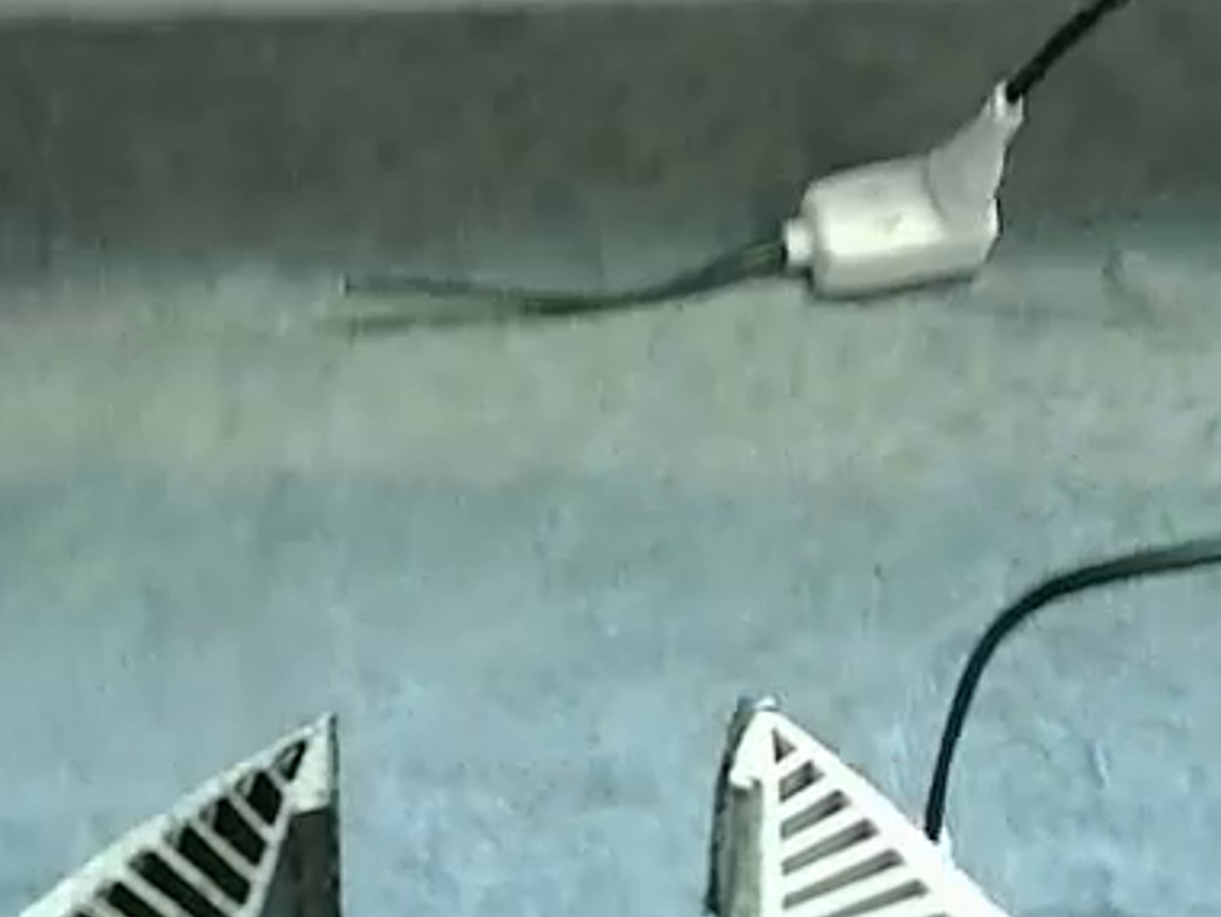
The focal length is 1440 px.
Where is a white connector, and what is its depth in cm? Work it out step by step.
Position in the image: (895, 222)
Opposite edges: (893, 160), (953, 277)
Size in the image = √((953 − 893)² + (277 − 160)²) = 131 px
Physical size ≈ 4.3 cm
Distance = focal length × physical size / size in the image = 1440 × 4.3 / 131 = 47.3 cm
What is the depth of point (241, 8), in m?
0.576
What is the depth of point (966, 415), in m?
0.429
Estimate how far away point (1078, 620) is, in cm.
39.3
